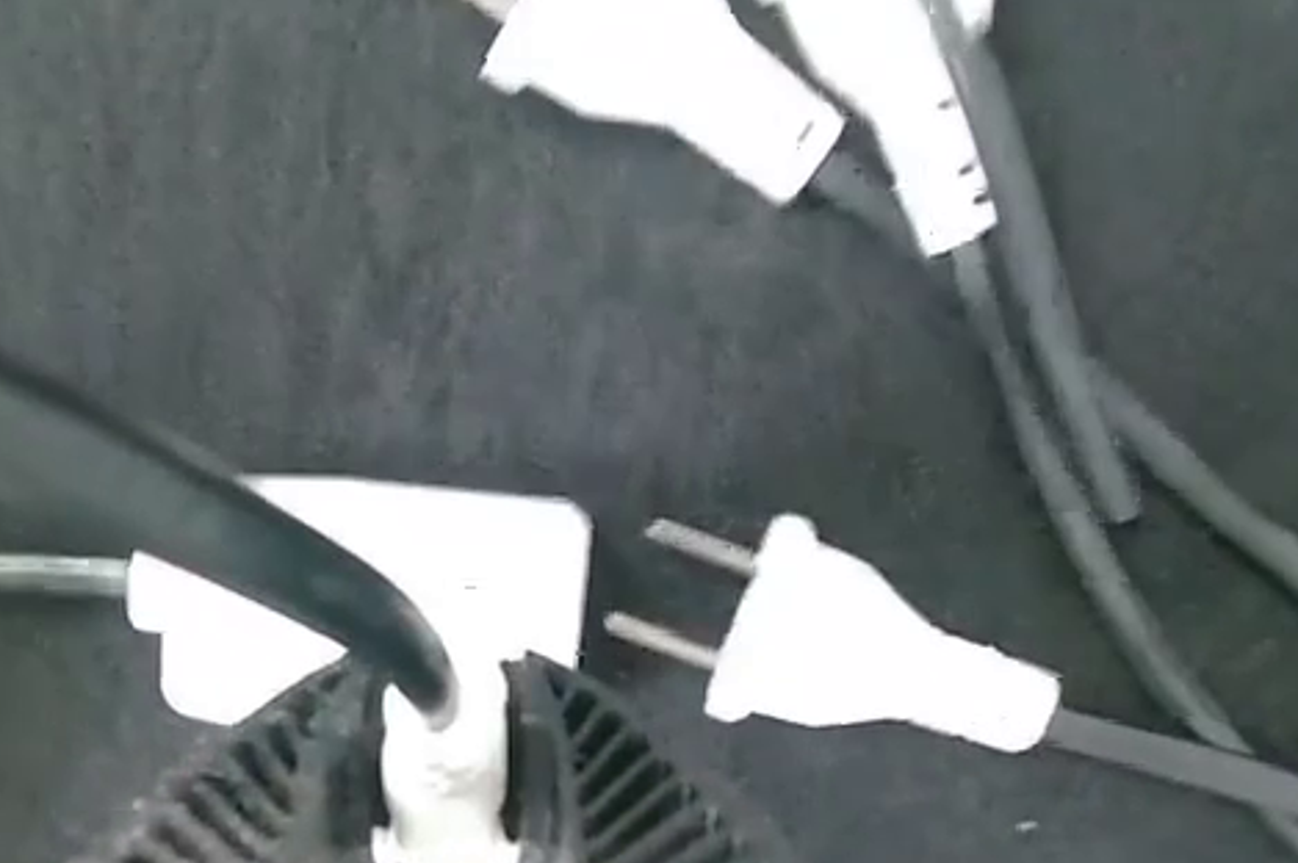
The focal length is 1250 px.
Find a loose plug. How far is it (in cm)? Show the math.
Location: (837, 643)
Opposite edges: (791, 721), (882, 575)
Size in pixels = √((882 - 791)² + (721 - 575)²) = 172 px
True size ≈ 2.1 cm
Distance from the camera = focal length × true size / size in pixels = 1250 × 2.1 / 172 = 15.3 cm
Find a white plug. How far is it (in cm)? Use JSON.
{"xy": [444, 809], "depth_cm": 11.9}
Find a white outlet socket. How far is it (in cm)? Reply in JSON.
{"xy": [499, 560], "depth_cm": 14.7}
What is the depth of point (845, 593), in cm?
15.1
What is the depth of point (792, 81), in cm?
13.9
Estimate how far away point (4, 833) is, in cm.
17.7
